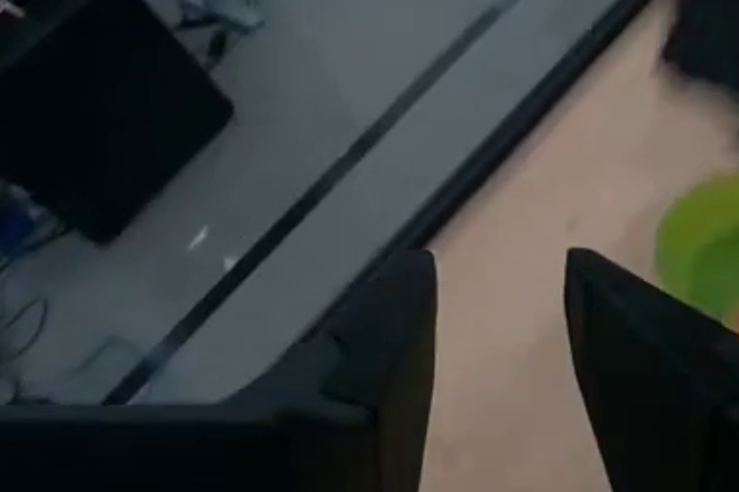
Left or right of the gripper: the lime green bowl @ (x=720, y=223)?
Right
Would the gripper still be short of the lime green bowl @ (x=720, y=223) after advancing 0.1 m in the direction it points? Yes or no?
Yes
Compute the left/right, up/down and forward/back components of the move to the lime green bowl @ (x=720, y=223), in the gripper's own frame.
Right: 0.174 m, then down: 0.123 m, then forward: 0.290 m
